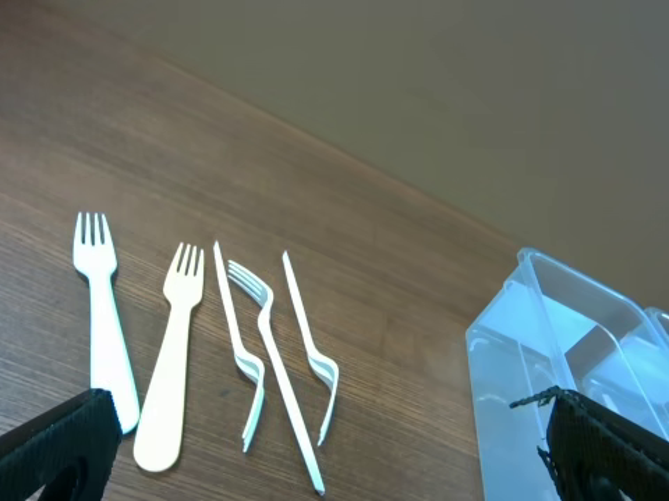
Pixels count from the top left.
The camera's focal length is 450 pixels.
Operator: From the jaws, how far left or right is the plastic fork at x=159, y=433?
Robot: 9.1 centimetres left
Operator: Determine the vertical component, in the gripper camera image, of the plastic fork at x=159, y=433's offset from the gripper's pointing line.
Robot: 11.5 centimetres down
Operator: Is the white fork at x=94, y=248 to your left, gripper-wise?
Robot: yes
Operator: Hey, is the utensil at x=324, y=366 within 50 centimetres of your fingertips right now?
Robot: yes
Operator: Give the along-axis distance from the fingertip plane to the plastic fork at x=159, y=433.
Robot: 9.7 centimetres
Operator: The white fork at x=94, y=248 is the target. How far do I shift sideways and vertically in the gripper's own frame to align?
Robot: 16.2 centimetres left, then 5.9 centimetres down
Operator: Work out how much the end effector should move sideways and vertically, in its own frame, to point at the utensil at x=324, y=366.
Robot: 0.8 centimetres left, then 13.7 centimetres down
